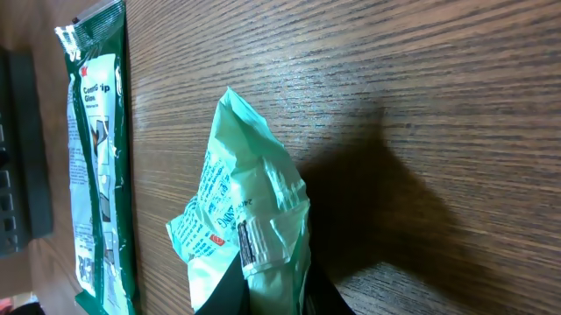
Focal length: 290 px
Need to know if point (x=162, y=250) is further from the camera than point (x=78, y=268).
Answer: No
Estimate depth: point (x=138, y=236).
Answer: Approximately 23.4 cm
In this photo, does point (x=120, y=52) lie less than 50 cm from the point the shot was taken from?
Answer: Yes
